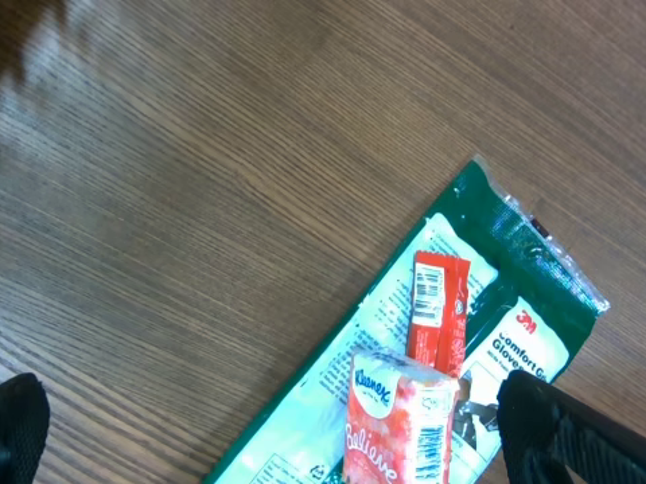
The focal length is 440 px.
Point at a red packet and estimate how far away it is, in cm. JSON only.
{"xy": [440, 289], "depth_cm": 23.0}
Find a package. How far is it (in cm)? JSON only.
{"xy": [401, 391], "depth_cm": 18.9}
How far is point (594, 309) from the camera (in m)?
0.28
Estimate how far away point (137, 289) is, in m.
0.22
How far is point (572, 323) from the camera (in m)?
0.27
